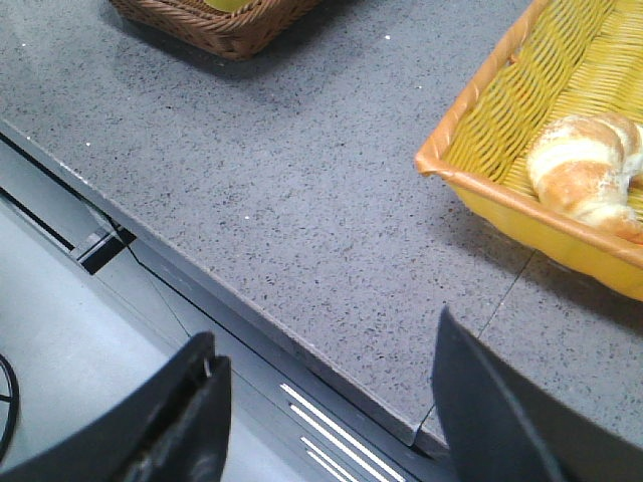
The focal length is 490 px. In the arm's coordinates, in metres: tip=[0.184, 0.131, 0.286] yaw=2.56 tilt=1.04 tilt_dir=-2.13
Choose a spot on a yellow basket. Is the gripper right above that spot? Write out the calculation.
Yellow basket: pixel (570, 57)
Going straight down, the gripper lands: below the image
Offset right in the image ≈ 0.201 m
Offset up in the image ≈ 0.322 m
Image right, in the arm's axes = (cos(yaw), sin(yaw)) = (cos(2.56), sin(2.56)) = (-0.836, 0.549)
Image up, in the arm's axes = (-sin(yaw), cos(yaw)) = (-0.549, -0.836)
Move = offset right × image right + offset up × image up = 0.201 × (-0.836, 0.549) + 0.322 × (-0.549, -0.836) = (-0.345, -0.159) m
Target = tip + move = (0.184, 0.131) + (-0.345, -0.159) = (-0.161, -0.028) m
Distance to move = √((-0.345)² + (-0.159)²) = 0.380 m
Lined up (within 0.02 m)? 0.380 ≥ 0.02, so no
